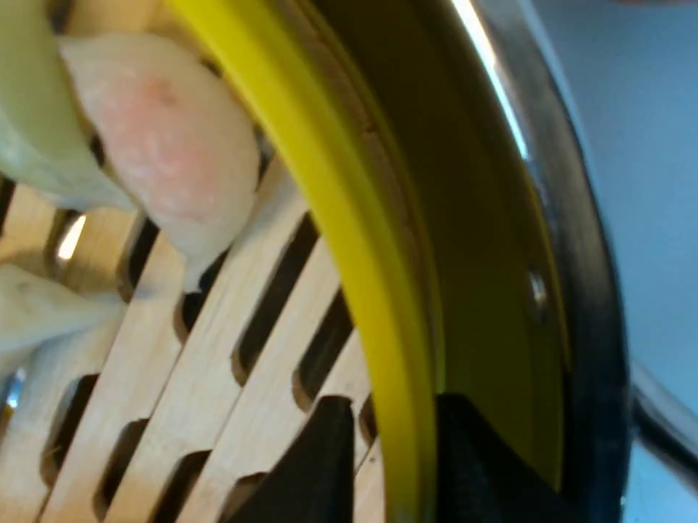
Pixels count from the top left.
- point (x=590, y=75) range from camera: 14 cm.
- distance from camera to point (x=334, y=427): 10 cm.
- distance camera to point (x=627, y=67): 14 cm.
